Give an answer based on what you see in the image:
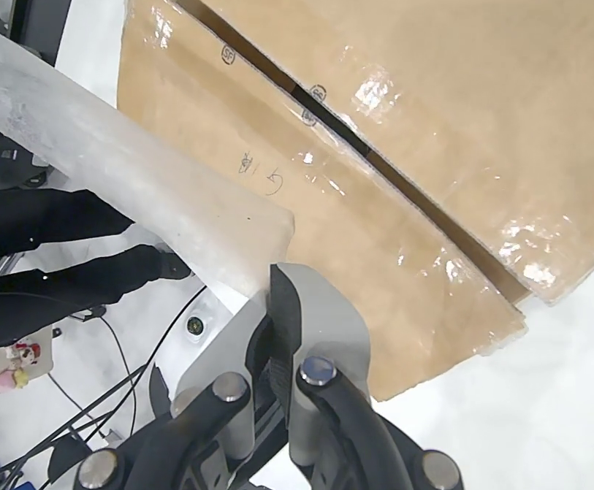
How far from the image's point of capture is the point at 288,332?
98 millimetres

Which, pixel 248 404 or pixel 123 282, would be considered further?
pixel 123 282

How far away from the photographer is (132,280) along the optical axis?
94.4 cm

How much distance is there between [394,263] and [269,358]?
121mm

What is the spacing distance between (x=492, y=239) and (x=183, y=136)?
0.697ft

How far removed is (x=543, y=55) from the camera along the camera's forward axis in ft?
0.522

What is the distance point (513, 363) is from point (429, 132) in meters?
0.293

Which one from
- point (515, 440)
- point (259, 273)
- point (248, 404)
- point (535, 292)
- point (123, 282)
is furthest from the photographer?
point (123, 282)

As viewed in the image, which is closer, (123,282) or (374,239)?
(374,239)

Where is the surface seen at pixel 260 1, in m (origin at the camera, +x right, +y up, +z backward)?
(-0.021, 0.133, -0.196)

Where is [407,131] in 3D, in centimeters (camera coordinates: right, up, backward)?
(5.4, 5.5, -17.8)

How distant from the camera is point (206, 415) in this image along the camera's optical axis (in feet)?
0.238

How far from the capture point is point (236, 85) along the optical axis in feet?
0.722

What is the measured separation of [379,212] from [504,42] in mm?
99

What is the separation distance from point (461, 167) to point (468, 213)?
0.022 metres

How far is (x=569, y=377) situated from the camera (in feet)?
1.078

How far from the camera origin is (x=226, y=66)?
216 mm

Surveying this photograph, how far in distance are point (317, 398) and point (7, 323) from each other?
0.855m

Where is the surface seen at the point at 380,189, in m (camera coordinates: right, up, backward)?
(0.045, 0.029, -0.199)

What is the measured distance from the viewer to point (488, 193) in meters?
0.167

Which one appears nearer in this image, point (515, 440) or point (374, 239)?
point (374, 239)

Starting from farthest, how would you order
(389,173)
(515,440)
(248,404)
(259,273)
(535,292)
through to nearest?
(515,440), (389,173), (535,292), (259,273), (248,404)

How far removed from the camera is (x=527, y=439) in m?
0.356
